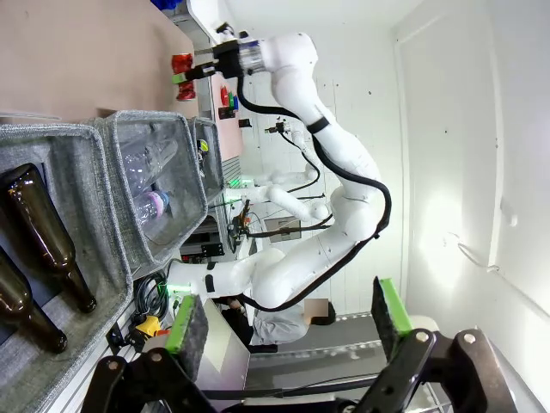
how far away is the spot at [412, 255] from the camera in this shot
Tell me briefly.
The spot at [412, 255] has a depth from the camera of 3.53 m.
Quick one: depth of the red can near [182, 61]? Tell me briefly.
Along the camera's viewing axis, the red can near [182, 61] is 0.70 m out.
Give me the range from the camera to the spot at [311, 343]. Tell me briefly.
The distance from the camera to the spot at [311, 343] is 3.70 m.
